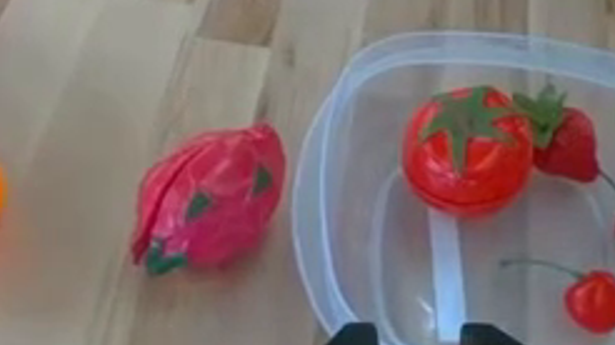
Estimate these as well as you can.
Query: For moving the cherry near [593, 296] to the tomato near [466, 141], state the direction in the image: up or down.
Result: up
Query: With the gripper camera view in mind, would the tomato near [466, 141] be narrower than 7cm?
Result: yes
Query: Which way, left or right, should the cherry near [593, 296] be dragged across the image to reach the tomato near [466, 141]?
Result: left
